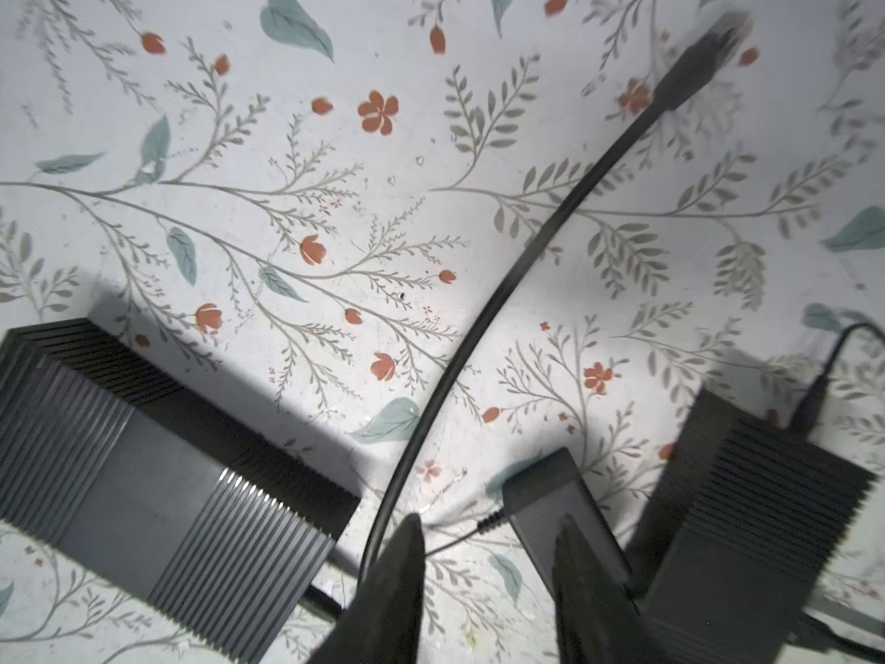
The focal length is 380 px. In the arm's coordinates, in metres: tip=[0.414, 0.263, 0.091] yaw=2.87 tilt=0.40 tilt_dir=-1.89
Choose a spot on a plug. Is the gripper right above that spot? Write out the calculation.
Plug: pixel (722, 36)
Going straight down, the gripper lands at: (483, 425)
Error right in the image ≈ 0.101 m
Error up in the image ≈ 0.157 m
Image right, in the arm's axes = (cos(yaw), sin(yaw)) = (cos(2.87), sin(2.87)) = (-0.963, 0.268)
Image up, in the arm's axes = (-sin(yaw), cos(yaw)) = (-0.268, -0.963)
Move = error right × image right + error up × image up = 0.101 × (-0.963, 0.268) + 0.157 × (-0.268, -0.963) = (-0.139, -0.124) m
New position = tip + move = (0.414, 0.263) + (-0.139, -0.124) = (0.275, 0.139) m
Distance to move = √((-0.139)² + (-0.124)²) = 0.186 m
Lined up (within 0.02 m)? 0.186 ≥ 0.02, so no
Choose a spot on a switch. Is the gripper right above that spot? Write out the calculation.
Switch: pixel (147, 485)
Going straight down, the gripper lands at: (483, 425)
Error right in the image ≈ -0.129 m
Error up in the image ≈ -0.013 m
Image right, in the arm's axes = (cos(yaw), sin(yaw)) = (cos(2.87), sin(2.87)) = (-0.963, 0.268)
Image up, in the arm's axes = (-sin(yaw), cos(yaw)) = (-0.268, -0.963)
Move = error right × image right + error up × image up = -0.129 × (-0.963, 0.268) + (-0.013) × (-0.268, -0.963) = (0.128, -0.022) m
New position = tip + move = (0.414, 0.263) + (0.128, -0.022) = (0.542, 0.241) m
Distance to move = √(0.128² + (-0.022)²) = 0.130 m
Lined up (within 0.02 m)? 0.130 ≥ 0.02, so no
